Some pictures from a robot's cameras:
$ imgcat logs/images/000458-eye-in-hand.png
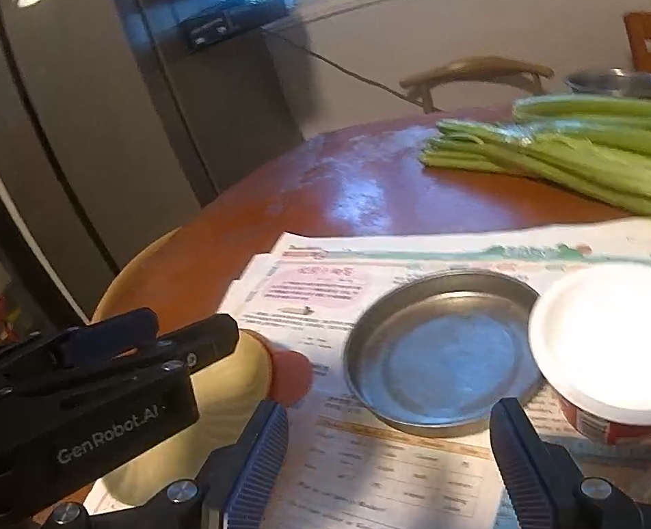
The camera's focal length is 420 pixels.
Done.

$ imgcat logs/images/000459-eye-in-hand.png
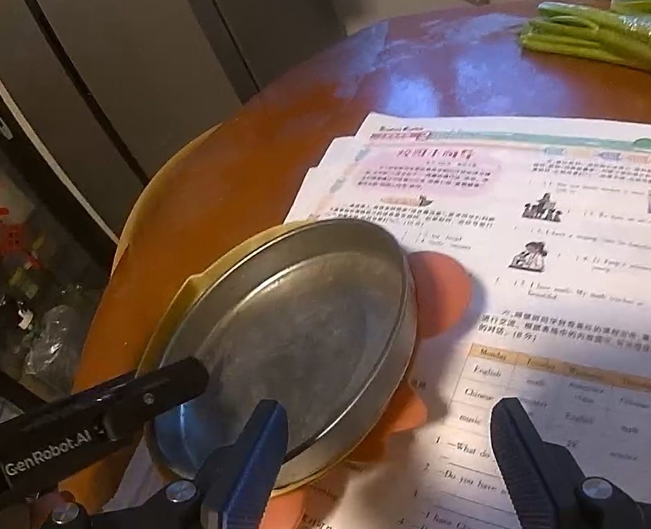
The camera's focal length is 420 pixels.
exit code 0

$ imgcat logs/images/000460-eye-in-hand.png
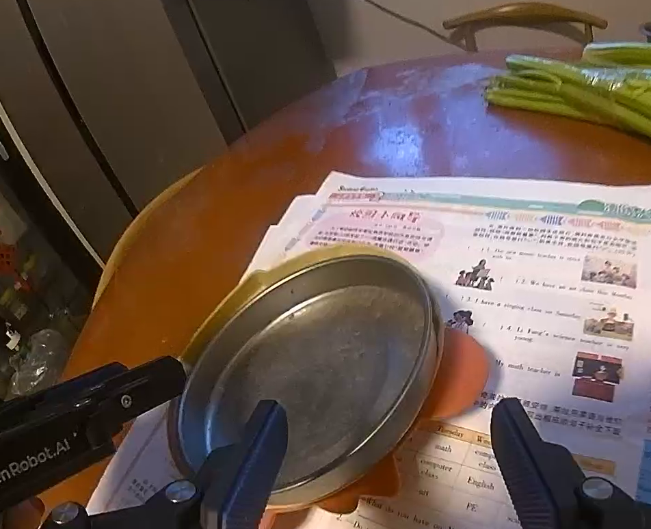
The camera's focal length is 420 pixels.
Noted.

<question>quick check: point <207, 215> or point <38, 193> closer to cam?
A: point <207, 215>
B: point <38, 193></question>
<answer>A</answer>
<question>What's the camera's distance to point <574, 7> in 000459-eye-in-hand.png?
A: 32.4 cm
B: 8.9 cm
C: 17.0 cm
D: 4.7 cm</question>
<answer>A</answer>
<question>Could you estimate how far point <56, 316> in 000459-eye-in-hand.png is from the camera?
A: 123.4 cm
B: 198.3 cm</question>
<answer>A</answer>
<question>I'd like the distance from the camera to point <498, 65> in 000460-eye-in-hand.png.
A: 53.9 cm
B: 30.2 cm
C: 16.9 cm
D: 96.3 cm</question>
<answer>A</answer>
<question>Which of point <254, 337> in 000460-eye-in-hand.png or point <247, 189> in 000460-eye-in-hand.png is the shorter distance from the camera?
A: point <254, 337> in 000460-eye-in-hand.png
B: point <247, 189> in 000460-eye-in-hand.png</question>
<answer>A</answer>
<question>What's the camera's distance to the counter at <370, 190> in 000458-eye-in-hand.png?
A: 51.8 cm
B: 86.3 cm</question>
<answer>A</answer>
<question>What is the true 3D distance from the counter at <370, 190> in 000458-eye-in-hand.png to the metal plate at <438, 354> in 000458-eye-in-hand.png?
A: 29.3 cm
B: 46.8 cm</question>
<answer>A</answer>
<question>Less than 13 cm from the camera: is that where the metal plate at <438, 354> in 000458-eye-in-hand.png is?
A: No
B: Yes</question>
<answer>A</answer>
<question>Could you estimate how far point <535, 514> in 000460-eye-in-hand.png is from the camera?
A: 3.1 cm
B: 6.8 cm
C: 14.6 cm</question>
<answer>B</answer>
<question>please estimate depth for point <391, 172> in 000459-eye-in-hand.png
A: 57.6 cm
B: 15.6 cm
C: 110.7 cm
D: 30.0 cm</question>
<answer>D</answer>
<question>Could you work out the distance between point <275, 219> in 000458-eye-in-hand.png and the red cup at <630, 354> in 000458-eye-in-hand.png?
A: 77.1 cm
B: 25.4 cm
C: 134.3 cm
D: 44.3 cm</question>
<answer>D</answer>
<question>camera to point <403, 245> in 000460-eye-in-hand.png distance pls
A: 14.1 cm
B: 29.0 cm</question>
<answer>B</answer>
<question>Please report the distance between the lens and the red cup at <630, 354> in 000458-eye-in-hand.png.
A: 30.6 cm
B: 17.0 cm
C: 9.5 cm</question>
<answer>B</answer>
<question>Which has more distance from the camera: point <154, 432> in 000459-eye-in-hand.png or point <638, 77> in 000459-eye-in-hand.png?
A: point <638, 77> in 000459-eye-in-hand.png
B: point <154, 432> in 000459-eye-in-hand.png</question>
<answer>A</answer>
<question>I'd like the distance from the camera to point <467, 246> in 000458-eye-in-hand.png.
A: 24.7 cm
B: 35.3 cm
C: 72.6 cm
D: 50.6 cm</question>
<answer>B</answer>
